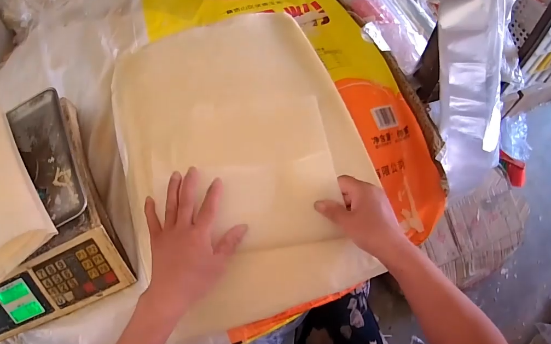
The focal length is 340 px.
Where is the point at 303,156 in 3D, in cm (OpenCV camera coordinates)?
(3.8, -2.0, 45.2)

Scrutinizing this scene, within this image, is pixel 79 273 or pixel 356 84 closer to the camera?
pixel 79 273

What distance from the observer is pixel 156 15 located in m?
0.63

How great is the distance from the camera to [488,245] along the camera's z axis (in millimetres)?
896

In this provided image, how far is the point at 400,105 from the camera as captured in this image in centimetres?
55.3

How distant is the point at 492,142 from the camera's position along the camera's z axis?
0.40m

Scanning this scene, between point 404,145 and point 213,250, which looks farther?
point 404,145

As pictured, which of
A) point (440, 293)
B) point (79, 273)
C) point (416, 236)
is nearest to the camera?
point (440, 293)

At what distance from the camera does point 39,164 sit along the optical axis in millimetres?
394

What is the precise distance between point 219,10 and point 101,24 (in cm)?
26.7

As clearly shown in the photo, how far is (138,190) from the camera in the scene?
44.2 centimetres

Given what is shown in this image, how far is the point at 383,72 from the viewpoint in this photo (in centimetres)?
58.8

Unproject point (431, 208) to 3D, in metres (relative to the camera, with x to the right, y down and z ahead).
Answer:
(0.253, 0.058, 0.504)

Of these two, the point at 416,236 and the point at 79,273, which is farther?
the point at 416,236

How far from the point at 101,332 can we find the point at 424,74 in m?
0.64

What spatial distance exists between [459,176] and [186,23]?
57.0 cm

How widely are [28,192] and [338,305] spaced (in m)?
0.48

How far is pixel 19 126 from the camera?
1.354 ft

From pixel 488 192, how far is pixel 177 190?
1006mm

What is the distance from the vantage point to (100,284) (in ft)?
1.32

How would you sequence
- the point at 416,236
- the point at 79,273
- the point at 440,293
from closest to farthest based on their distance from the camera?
the point at 440,293
the point at 79,273
the point at 416,236

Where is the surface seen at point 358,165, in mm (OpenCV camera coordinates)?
(114, -9, 455)

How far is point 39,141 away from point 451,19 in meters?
0.59
